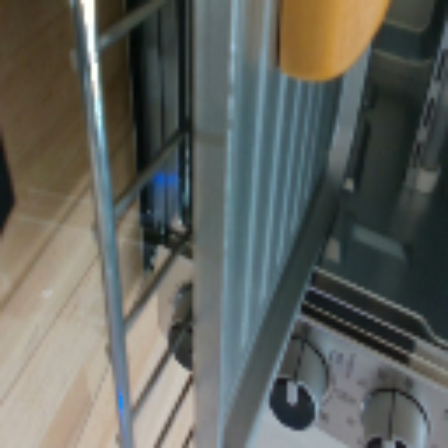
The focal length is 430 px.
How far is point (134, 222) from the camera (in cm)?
28.6
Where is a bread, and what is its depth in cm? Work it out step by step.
Pixel: (334, 33)
Edge pixels: (281, 40), (369, 40)
Span in the image = 369 - 281 = 88 px
Actual span ≈ 2.8 cm
Depth = focal length · actual span / span in the image = 430 · 2.8 / 88 = 13.7 cm
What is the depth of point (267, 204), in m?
0.177
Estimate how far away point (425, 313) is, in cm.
25.8
